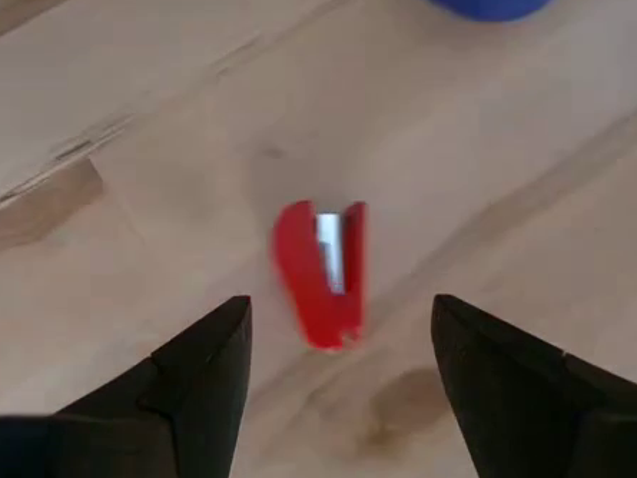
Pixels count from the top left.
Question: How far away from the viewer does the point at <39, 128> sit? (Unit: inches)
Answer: 5.2

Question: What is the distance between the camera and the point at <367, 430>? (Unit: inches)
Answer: 5.3

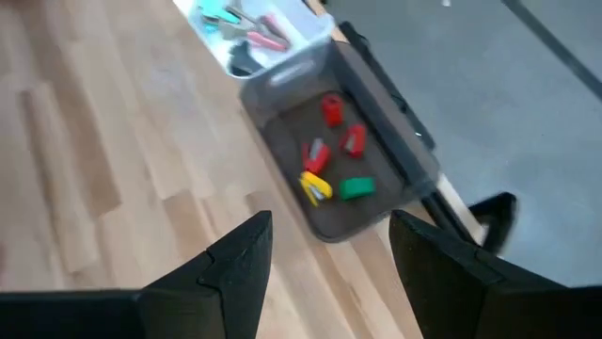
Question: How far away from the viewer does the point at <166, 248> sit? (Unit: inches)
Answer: 13.8

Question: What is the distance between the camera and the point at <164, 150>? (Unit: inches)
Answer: 15.4

